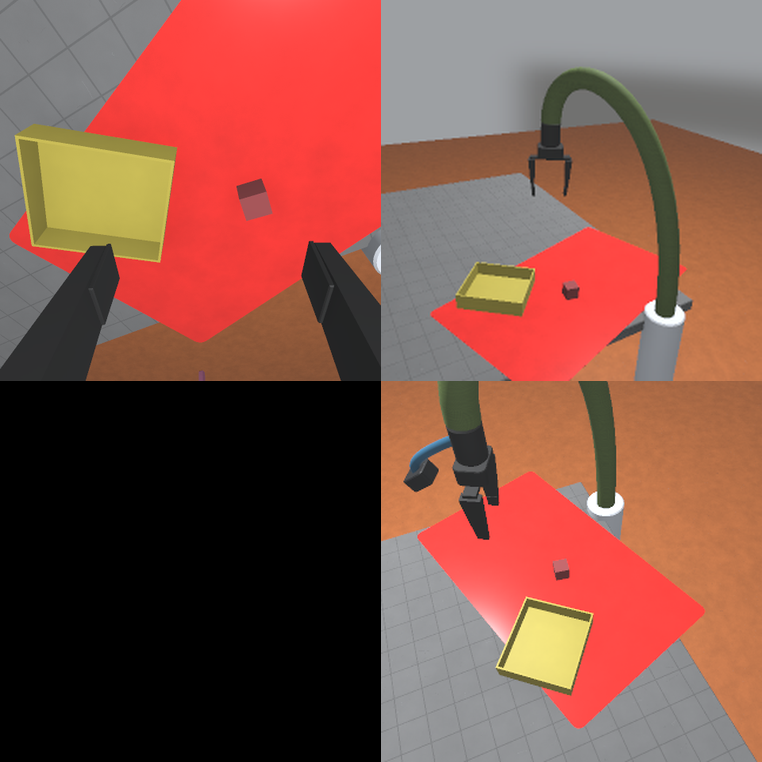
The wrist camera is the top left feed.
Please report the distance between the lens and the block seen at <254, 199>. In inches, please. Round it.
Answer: 12 inches
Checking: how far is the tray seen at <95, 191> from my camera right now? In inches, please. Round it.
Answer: 14 inches
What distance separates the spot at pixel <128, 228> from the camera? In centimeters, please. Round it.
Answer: 37 centimeters
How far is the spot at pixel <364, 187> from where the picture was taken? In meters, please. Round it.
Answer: 0.33 meters
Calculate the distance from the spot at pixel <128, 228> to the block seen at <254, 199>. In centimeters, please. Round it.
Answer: 17 centimeters
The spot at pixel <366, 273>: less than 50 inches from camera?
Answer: no
